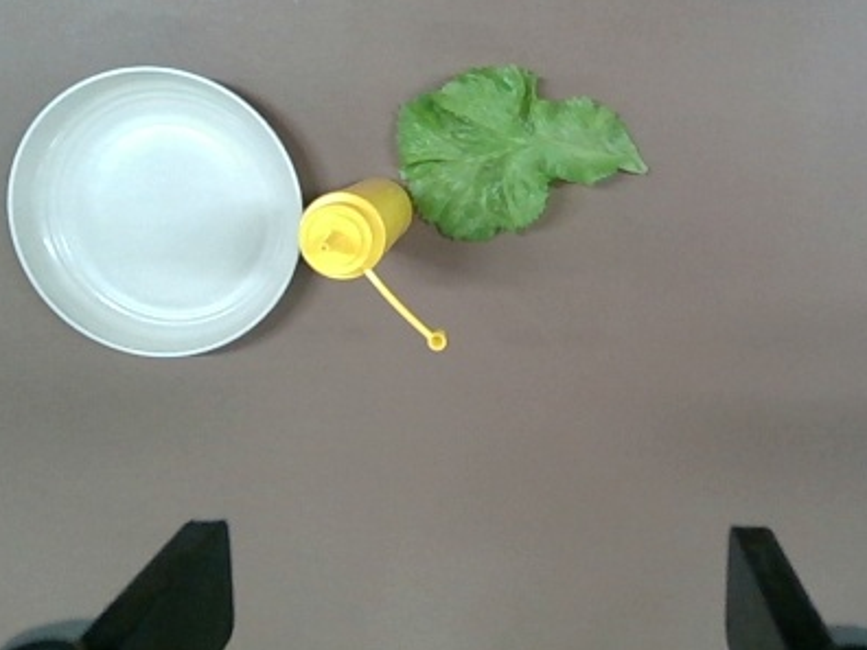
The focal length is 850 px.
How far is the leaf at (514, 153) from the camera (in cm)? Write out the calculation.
Physical size: about 10.5 cm
Edges: (475, 70), (542, 211)
Size in pixels = sqrt((542 - 475)^2 + (211 - 70)^2) = 156 px
Distance = focal length * physical size / size in pixels = 850 * 10.5 / 156 = 57.2 cm
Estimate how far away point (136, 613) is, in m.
0.118
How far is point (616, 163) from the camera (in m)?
0.590
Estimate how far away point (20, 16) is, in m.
0.573
